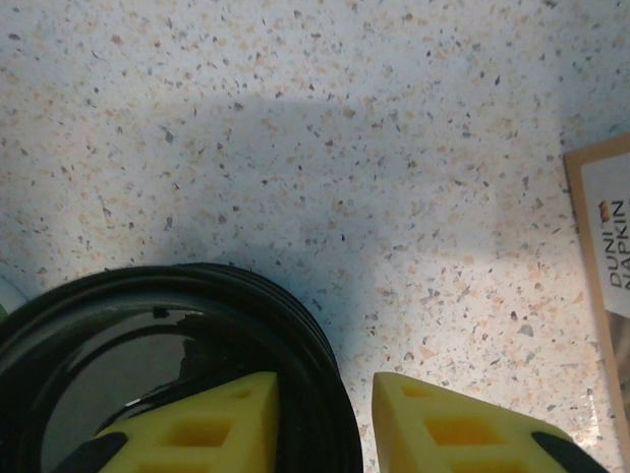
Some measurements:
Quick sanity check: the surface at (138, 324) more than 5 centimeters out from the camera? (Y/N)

Y

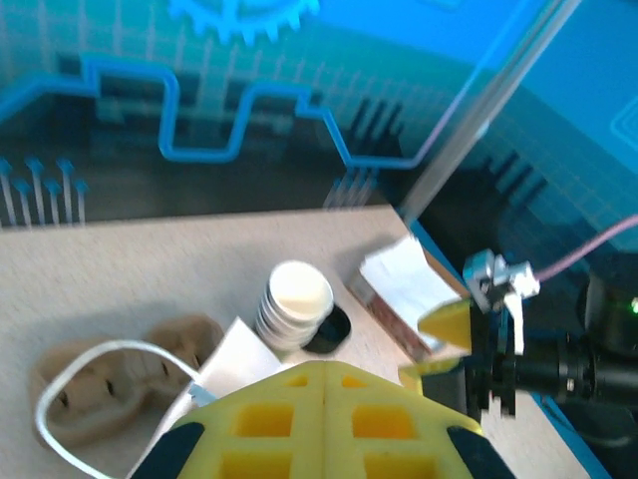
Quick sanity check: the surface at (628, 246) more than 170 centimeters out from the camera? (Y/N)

N

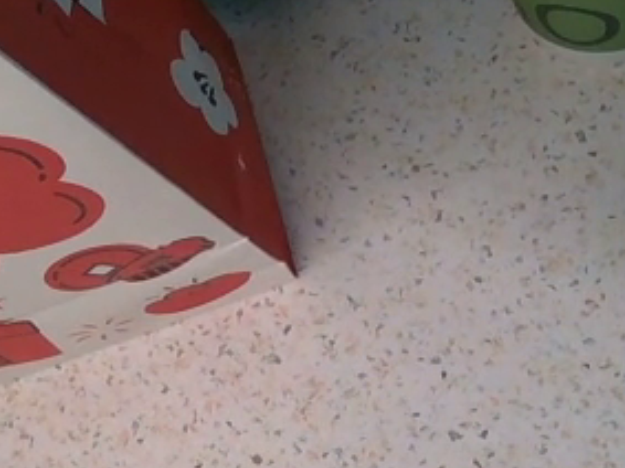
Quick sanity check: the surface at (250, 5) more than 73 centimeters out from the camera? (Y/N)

N

